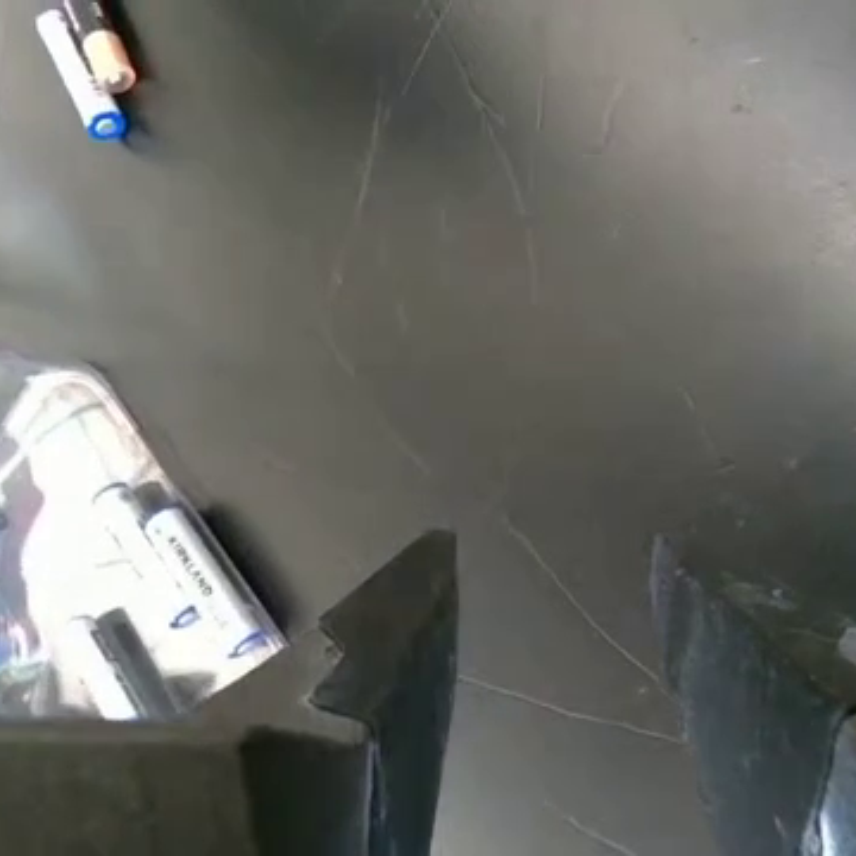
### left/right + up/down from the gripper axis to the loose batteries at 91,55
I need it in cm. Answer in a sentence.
Aligning the claw with the loose batteries at 91,55 in the end effector's frame takes 12 cm left and 8 cm up.

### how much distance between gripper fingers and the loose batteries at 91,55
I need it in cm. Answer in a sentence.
The gap from the gripper tips to the loose batteries at 91,55 is around 21 cm.

